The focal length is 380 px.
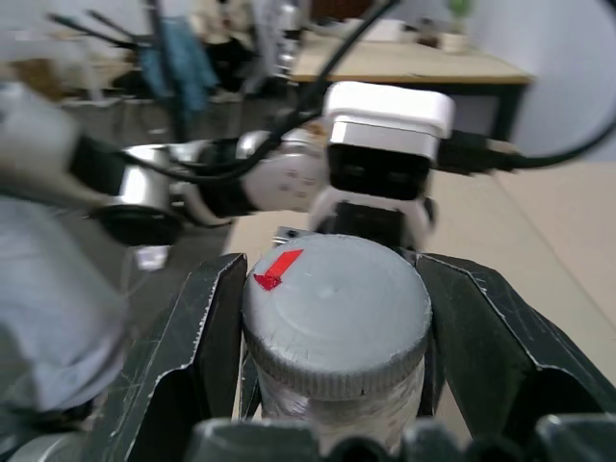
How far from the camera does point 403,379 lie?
81 mm

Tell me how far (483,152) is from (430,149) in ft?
0.165

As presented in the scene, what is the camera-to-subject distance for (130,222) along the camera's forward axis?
307 mm

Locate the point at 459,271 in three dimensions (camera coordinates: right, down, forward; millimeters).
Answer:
(33, 9, 80)

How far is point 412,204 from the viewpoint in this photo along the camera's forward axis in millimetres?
169

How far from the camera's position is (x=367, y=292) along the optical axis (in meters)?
0.089

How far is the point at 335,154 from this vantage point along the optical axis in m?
0.143

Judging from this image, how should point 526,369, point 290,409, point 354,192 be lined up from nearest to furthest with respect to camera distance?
1. point 526,369
2. point 290,409
3. point 354,192

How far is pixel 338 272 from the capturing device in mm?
94

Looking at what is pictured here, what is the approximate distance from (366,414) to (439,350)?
0.89 inches

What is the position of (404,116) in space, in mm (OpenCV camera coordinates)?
(36, -40, 133)

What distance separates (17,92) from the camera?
0.818 ft

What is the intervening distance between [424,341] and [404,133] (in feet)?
0.260

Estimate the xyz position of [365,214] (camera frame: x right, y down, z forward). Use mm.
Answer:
(28, -8, 171)

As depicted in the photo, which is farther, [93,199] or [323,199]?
[93,199]

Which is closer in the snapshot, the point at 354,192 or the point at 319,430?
the point at 319,430

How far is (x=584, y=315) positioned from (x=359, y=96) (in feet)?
1.170

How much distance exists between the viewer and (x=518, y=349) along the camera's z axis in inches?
2.37

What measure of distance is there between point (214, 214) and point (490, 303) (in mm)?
281

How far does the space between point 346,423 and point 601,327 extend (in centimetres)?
37.7

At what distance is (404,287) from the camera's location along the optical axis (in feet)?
0.297

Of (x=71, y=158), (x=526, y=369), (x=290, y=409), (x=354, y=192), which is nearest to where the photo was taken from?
(x=526, y=369)
